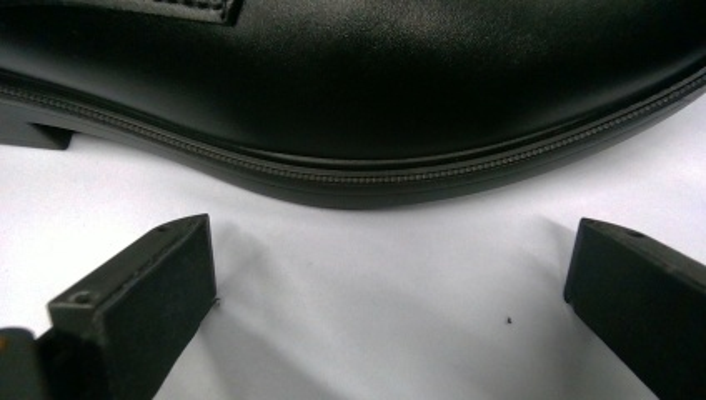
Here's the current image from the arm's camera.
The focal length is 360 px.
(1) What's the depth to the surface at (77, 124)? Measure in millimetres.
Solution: ~117 millimetres
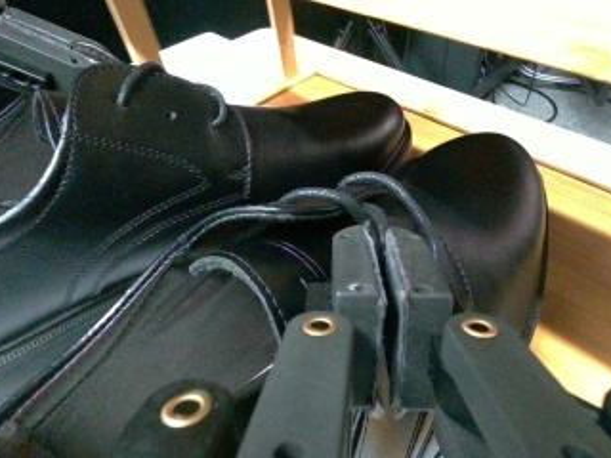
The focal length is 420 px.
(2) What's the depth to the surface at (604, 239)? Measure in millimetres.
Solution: ~256 millimetres
